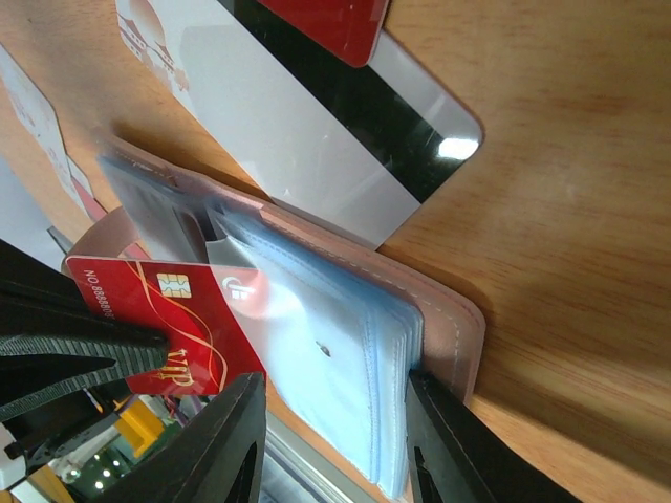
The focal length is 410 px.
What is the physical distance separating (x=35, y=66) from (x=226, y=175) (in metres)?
0.135

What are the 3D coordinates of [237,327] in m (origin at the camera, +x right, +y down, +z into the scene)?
(-0.031, 0.026, 0.134)

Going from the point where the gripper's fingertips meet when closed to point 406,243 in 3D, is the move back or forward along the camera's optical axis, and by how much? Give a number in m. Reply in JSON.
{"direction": "back", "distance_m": 0.018}

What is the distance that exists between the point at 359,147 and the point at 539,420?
2.52 inches

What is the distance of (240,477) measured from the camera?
0.265 ft

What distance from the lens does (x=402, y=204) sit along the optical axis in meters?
0.072

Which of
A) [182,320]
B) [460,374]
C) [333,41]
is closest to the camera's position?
[333,41]

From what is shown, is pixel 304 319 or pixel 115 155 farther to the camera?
pixel 115 155

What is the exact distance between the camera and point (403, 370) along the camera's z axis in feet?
0.284

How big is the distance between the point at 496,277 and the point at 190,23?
0.077 metres

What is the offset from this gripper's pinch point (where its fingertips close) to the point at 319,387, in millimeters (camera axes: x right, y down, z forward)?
(-5, 9, 32)

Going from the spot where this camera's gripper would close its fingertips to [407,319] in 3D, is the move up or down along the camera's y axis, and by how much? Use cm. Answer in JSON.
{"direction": "up", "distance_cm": 2.1}

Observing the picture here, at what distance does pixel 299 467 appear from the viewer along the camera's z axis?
304mm

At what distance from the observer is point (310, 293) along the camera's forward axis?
9.5 centimetres

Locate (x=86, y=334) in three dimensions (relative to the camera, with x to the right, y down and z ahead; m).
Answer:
(-0.073, 0.026, 0.121)

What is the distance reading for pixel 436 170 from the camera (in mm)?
62

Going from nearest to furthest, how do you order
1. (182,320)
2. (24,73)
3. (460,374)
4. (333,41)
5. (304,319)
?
(333,41)
(460,374)
(304,319)
(182,320)
(24,73)

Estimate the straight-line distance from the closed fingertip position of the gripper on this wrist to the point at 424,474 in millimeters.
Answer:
25

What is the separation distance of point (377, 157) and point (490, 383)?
0.052 meters

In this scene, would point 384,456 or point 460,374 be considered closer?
point 460,374

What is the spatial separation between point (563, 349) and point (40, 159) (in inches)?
14.68

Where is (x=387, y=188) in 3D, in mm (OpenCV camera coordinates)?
(10, -11, 72)

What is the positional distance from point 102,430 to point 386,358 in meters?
0.431

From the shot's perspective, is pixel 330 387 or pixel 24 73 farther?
pixel 24 73

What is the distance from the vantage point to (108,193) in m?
0.222

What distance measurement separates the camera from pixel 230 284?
4.50 inches

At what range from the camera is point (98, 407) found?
397 mm
